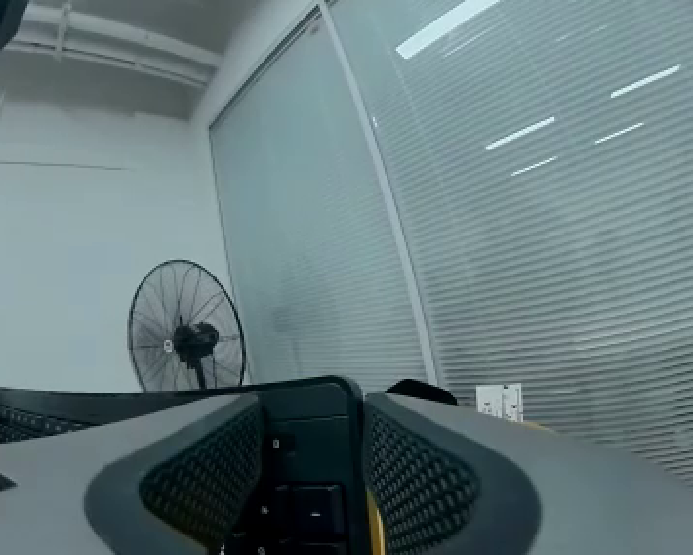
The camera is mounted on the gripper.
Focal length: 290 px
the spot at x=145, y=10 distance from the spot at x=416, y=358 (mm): 2492
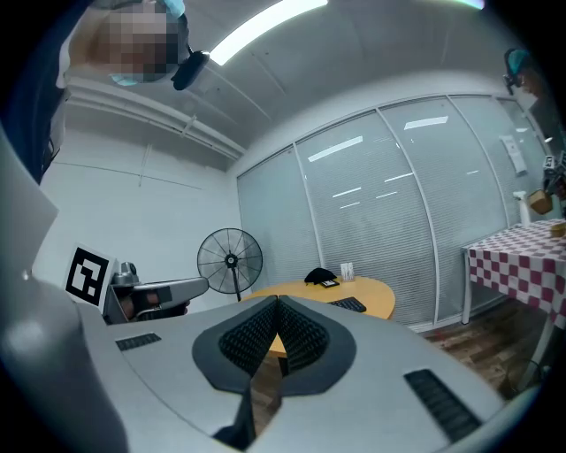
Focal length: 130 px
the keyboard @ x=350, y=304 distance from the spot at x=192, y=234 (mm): 1700
